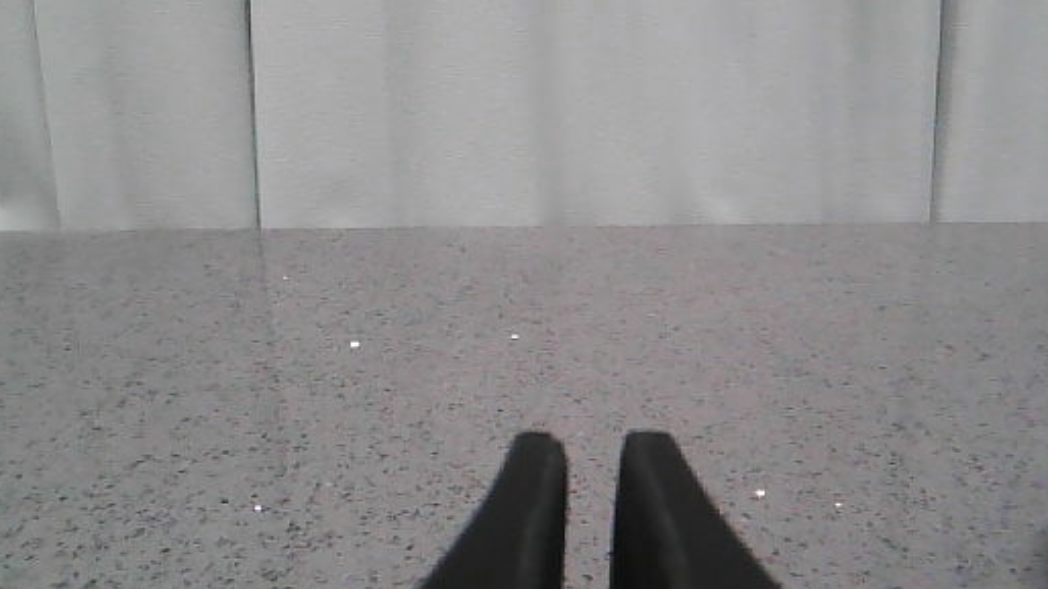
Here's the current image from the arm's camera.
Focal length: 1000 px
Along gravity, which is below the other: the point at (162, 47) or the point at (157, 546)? The point at (157, 546) is lower.
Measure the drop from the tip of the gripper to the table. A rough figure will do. The drop is 0.12 m.
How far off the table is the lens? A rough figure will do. The camera is at 0.18 m.
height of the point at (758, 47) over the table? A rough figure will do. Its height is 0.11 m.
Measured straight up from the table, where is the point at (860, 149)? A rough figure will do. Its height is 0.05 m.
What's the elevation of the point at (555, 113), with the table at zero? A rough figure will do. Its height is 0.07 m.
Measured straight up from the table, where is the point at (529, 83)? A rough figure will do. Its height is 0.09 m.
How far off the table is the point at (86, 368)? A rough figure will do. Its height is 0.00 m.
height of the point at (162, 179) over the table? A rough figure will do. Its height is 0.03 m.
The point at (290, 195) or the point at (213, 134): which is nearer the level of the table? It's the point at (290, 195).
